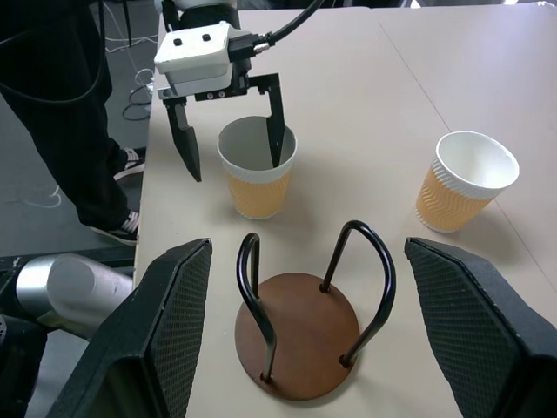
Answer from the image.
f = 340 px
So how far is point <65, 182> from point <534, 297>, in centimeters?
Measured in 3D, the distance from point <65, 182> to point <534, 297> is 111.3 centimeters.
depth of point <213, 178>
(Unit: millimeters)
Relative to the camera, point <213, 178> sits at a depth of 394 millimeters.
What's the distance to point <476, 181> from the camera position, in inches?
From the lens, point <476, 181> is about 13.7 inches away.
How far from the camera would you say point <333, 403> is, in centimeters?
Along the camera's viewing axis, point <333, 403> is 26.2 centimeters out.
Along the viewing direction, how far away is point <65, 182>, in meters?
The distance between the lens and point <65, 182> is 1.005 meters.
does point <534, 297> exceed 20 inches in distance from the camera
No
